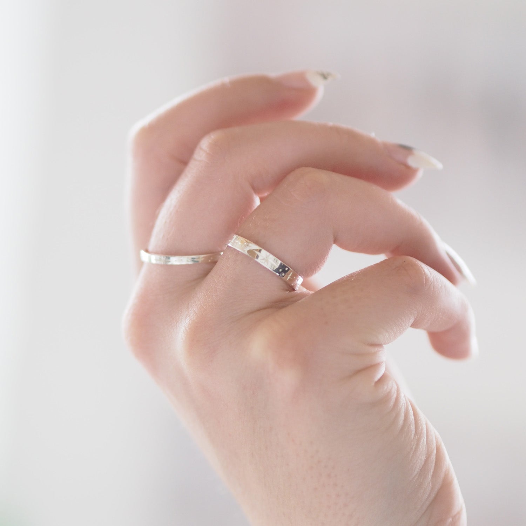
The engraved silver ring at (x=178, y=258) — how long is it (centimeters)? 1.9 centimeters.
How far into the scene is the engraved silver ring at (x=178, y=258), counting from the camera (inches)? 6.9 inches.
